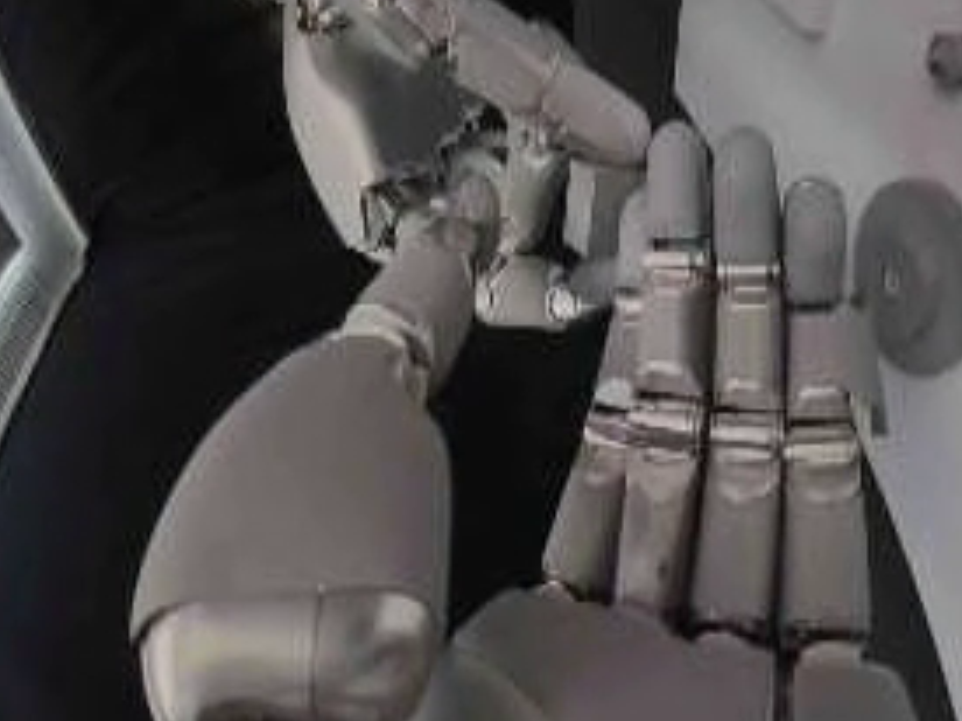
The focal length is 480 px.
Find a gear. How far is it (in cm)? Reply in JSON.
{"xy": [921, 271], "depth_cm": 13.1}
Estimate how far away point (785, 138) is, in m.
0.227
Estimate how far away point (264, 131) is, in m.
1.464
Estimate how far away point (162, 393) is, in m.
1.032
